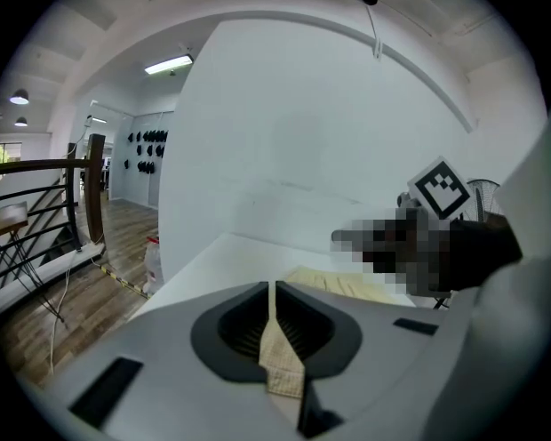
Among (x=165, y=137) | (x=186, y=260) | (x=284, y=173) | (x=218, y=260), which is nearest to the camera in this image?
(x=218, y=260)

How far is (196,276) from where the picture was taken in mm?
319

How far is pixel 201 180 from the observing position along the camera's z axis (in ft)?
1.887

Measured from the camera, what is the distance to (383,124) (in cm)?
48.2

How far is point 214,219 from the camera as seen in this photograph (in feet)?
2.028

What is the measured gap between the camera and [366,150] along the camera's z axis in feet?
1.712

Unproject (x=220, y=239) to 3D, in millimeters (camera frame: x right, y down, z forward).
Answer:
(-237, 84, 553)

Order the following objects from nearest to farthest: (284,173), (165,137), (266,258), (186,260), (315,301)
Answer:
(315,301)
(266,258)
(284,173)
(186,260)
(165,137)

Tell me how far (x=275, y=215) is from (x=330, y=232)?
0.273m

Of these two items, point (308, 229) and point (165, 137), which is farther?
point (165, 137)

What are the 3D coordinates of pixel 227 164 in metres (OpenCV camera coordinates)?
(-0.219, -0.256, 0.557)

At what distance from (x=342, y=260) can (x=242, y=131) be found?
770mm

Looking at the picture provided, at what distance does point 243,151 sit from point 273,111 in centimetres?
22.6

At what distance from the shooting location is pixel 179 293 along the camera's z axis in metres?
0.250

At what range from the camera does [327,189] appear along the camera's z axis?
57.5 cm

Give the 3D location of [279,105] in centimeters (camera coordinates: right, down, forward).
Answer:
(2.0, -51.3, 48.5)

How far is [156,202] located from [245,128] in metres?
3.839

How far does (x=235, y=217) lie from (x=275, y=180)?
25.0cm

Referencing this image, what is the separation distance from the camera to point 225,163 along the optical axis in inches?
21.90

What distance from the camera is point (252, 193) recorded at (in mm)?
587

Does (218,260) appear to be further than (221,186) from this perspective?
No

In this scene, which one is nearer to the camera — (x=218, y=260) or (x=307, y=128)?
(x=218, y=260)

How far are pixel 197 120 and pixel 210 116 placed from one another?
0.226ft
